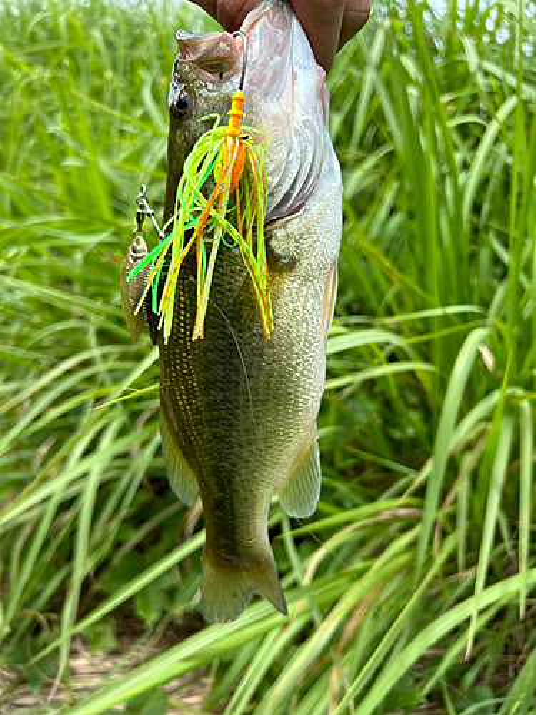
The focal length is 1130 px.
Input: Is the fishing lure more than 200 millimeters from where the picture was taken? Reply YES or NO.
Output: YES
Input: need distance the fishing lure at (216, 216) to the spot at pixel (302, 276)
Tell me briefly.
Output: About 57 millimeters apart.
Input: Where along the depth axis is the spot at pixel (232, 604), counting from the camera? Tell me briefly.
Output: The camera is 533 millimeters from the spot at pixel (232, 604).
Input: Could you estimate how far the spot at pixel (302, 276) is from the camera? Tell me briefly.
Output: Its depth is about 474 millimeters.
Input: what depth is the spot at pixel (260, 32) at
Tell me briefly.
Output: Maybe 465 millimeters.
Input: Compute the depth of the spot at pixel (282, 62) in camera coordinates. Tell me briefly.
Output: I'd say 467 millimeters.
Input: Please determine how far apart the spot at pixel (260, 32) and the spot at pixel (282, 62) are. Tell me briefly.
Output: That's roughly 15 millimeters.
